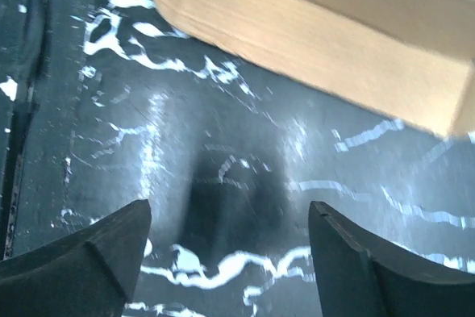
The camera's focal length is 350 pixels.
what's the side-to-side gap from the fingers to the cardboard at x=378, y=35
Answer in millimeters. Tell me briefly. Answer: For the cardboard: 88 millimeters right.
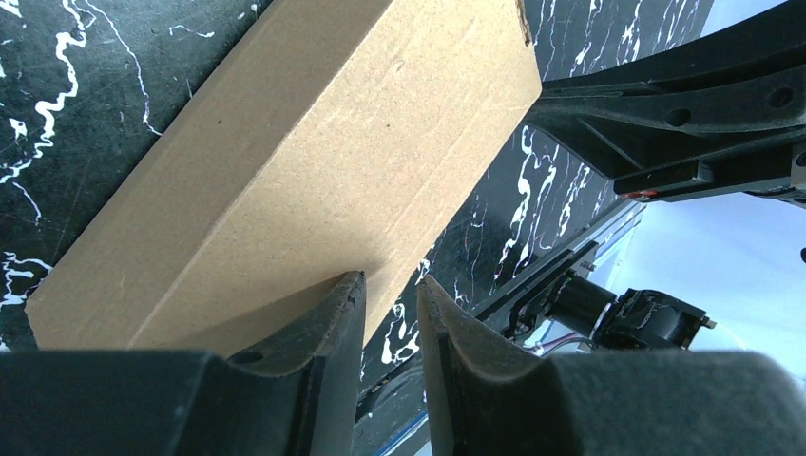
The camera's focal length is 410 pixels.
what's the side-to-side gap from the fingers to the cardboard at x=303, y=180
Answer in millimeters. Tell me briefly. Answer: For the cardboard: 23 millimeters left.
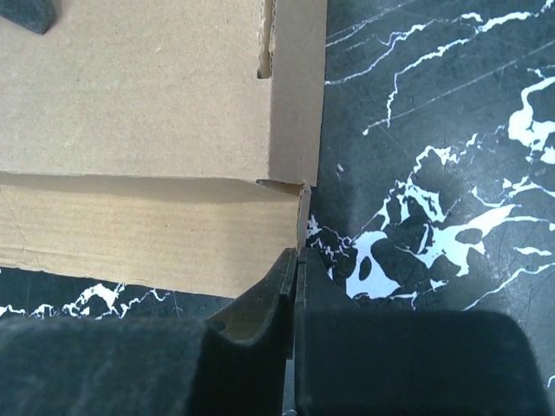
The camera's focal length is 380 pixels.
what's the side-to-side gap from the fingers to the box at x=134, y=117
Answer in millimeters. Tell me briefly. Answer: For the box: 52 millimeters left.
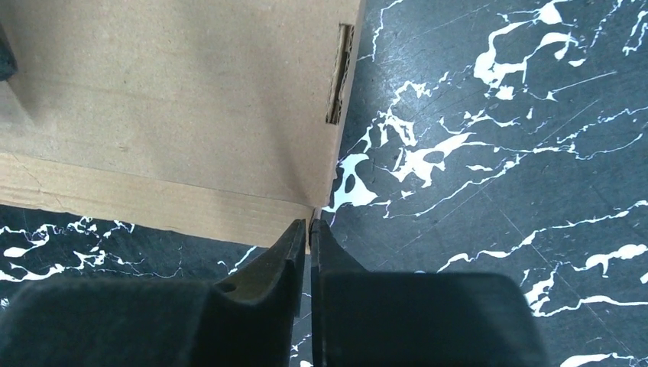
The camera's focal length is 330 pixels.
what's the side-to-side gap from the fingers to the cardboard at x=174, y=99
Answer in millimeters. Tell me briefly. Answer: For the cardboard: 41 millimeters left.
